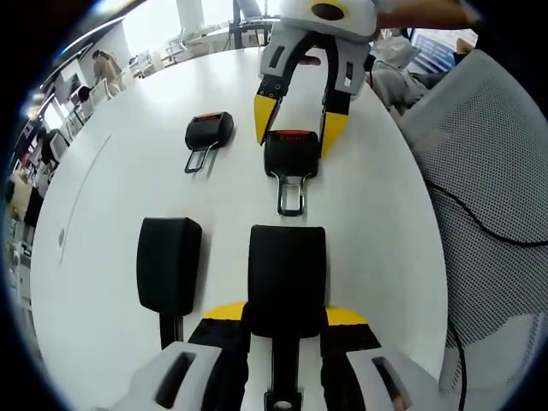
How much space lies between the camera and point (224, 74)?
0.279 meters

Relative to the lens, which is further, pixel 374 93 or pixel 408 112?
pixel 374 93

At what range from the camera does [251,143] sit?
18.7 centimetres

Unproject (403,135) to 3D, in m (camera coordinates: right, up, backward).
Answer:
(0.188, 0.130, -0.213)

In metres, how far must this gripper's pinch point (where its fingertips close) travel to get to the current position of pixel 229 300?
0.045

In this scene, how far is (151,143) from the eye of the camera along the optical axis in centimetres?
19.7

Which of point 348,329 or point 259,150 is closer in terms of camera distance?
point 348,329

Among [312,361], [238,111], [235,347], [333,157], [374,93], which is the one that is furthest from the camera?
[374,93]

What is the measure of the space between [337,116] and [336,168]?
0.054 metres

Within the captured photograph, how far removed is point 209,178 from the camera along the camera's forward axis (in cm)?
16.9

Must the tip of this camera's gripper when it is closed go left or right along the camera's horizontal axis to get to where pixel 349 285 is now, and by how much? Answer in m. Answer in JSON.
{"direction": "right", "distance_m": 0.050}

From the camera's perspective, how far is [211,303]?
12.4 centimetres

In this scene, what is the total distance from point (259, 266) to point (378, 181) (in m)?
0.149

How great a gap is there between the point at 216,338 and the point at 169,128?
27.5 centimetres

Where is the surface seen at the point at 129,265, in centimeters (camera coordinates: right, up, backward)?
(-15.4, -4.6, -13.1)

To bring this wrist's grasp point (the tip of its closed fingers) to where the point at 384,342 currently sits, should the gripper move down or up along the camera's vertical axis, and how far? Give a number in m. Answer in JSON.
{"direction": "down", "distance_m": 0.046}

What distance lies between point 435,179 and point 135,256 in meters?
0.354

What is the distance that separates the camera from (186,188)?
0.164m

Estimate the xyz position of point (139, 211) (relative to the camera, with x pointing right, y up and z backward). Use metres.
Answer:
(-0.156, 0.010, -0.154)

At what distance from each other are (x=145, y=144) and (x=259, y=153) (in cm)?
18.6

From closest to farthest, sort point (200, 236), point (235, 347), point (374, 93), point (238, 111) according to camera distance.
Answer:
point (235, 347)
point (200, 236)
point (238, 111)
point (374, 93)

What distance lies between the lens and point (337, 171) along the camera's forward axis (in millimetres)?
173

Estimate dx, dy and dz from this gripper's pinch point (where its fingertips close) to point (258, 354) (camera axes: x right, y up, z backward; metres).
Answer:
(-0.022, -0.043, 0.007)

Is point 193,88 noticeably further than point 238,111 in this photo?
Yes

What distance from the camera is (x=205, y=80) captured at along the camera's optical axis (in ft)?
0.897

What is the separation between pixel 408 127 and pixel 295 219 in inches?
9.21

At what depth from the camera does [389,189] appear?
0.167m
